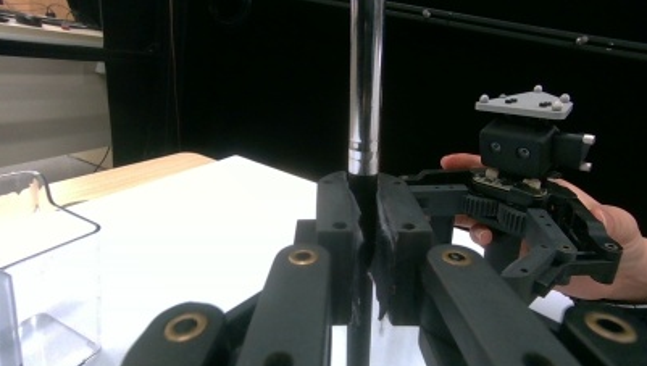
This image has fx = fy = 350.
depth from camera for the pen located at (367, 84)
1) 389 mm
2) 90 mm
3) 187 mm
2) 90 mm
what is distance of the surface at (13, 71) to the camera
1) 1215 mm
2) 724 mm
1) 1215 mm
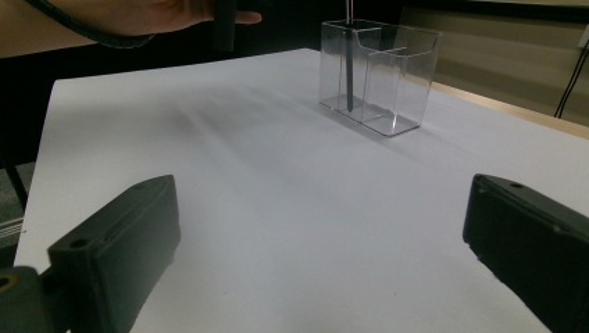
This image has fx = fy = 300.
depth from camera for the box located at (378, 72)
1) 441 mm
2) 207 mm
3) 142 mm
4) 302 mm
4) 302 mm
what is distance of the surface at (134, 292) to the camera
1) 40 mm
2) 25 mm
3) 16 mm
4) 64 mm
4) 64 mm
